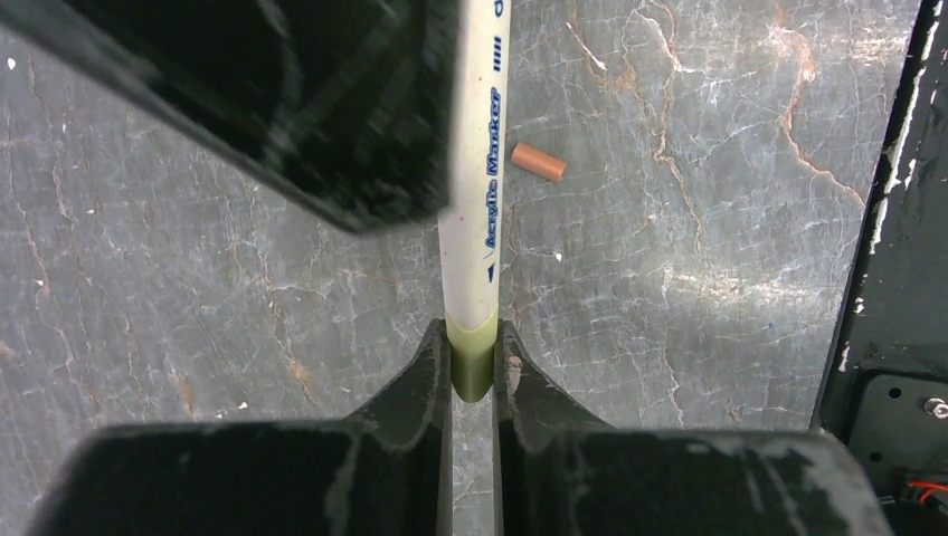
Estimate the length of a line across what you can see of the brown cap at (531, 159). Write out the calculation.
Physical span ≈ 3.1 cm
Edge pixels: (513, 151), (563, 173)
Apparent span = sqrt((563 - 513)^2 + (173 - 151)^2) = 55 px
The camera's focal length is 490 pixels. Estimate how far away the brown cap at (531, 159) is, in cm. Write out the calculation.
Distance from the camera = focal length * physical span / apparent span = 490 * 3.1 / 55 = 27.6 cm
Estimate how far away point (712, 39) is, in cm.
25.5
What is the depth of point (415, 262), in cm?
31.0
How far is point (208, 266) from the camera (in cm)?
33.8
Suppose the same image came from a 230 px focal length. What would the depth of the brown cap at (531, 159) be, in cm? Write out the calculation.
Distance from the camera = focal length * physical span / apparent span = 230 * 3.1 / 55 = 13.0 cm
